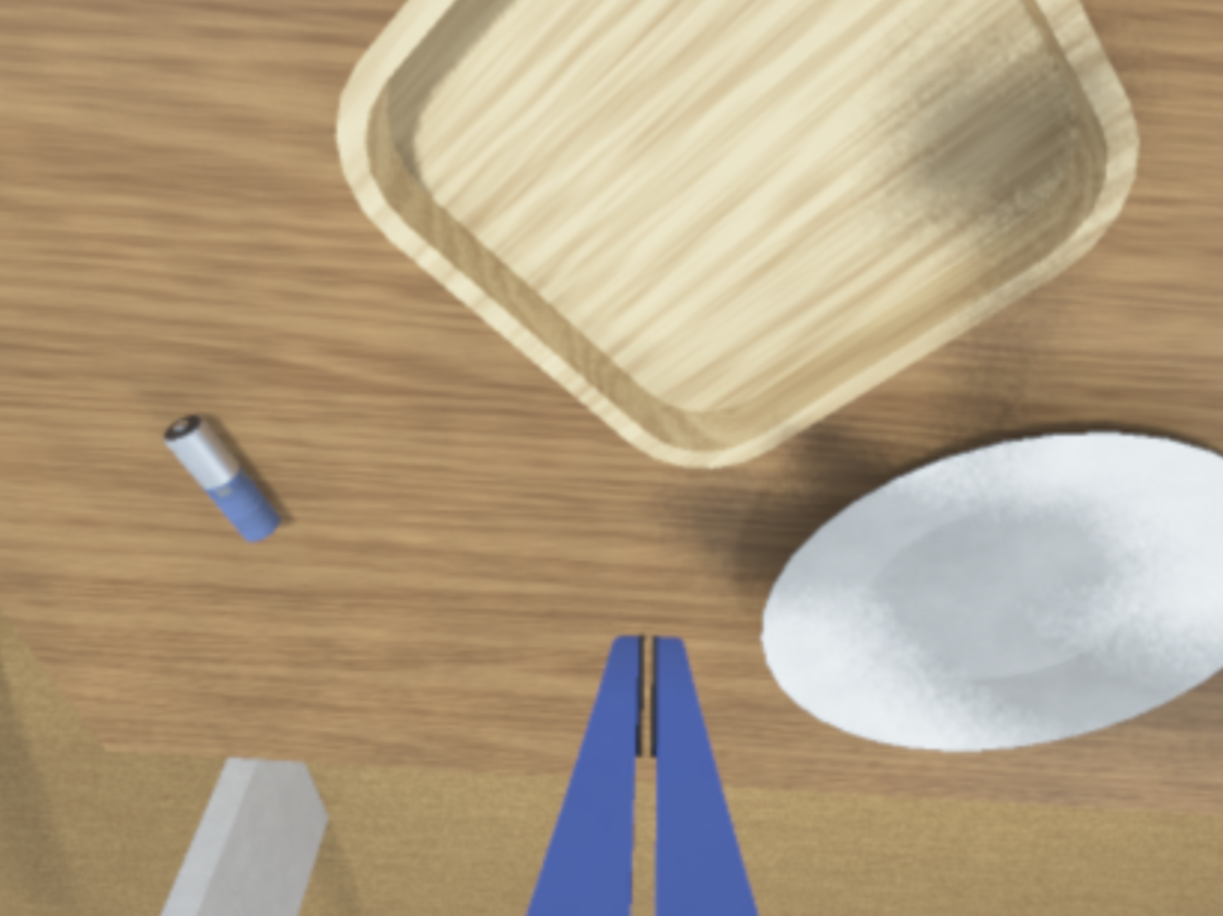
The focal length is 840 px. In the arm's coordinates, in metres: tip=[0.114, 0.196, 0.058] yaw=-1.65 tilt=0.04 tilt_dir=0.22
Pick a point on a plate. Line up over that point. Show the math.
Plate: at (1027, 592)
Going straight down, the gripper lands at: (661, 239)
Error right in the picture ~ 0.149 m
Error up in the picture ~ -0.146 m
Picture right, in the arm's axes = (cos(yaw), sin(yaw)) = (cos(-1.65), sin(-1.65)) = (-0.079, -0.997)
Picture up, in the arm's axes = (-sin(yaw), cos(yaw)) = (0.997, -0.079)
Move = error right * picture right + error up * picture up = 0.149 * (-0.079, -0.997) + (-0.146) * (0.997, -0.079) = (-0.157, -0.137) m
New position = tip + move = (0.114, 0.196) + (-0.157, -0.137) = (-0.043, 0.059) m
Distance to move = sqrt((-0.157)**2 + (-0.137)**2) = 0.208 m
Lined up already (within 0.02 m)? 0.208 >= 0.02, so no
